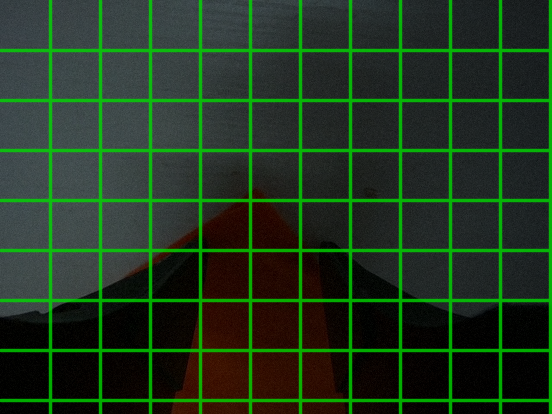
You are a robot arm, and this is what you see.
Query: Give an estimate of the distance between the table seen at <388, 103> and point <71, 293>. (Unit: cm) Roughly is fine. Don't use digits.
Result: Seventeen centimetres
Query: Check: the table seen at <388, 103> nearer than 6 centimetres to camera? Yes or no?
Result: No
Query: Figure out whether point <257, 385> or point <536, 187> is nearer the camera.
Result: Point <536, 187>
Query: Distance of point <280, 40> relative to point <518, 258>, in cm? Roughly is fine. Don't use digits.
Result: Thirteen centimetres
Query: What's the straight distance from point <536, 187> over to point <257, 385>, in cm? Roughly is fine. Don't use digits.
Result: Sixteen centimetres
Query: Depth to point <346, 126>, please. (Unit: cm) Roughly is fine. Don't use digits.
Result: Twelve centimetres
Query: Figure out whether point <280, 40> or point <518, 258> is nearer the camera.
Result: Point <280, 40>
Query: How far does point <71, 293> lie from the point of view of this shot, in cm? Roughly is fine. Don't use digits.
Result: Sixteen centimetres
